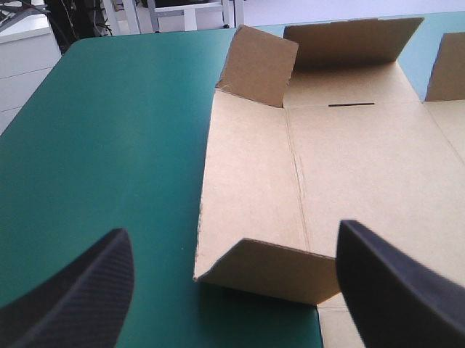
gap between jaw tips and the box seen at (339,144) (cm)? Number only.
33.6
